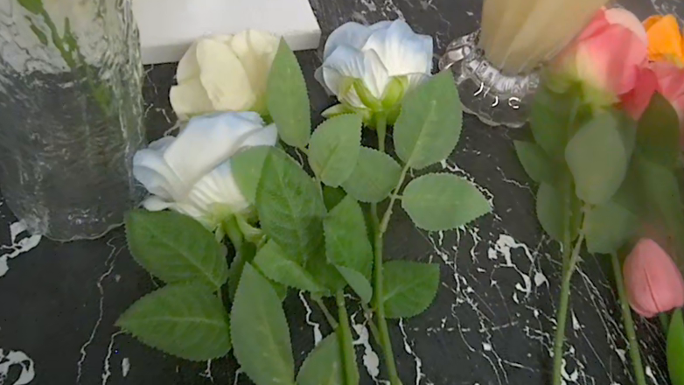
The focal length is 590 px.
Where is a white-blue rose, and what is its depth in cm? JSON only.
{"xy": [377, 60], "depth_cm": 38.0}
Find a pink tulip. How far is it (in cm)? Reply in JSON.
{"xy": [657, 290], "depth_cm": 35.9}
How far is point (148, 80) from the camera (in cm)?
40.3
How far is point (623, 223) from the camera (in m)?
0.396
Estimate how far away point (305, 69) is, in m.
0.445
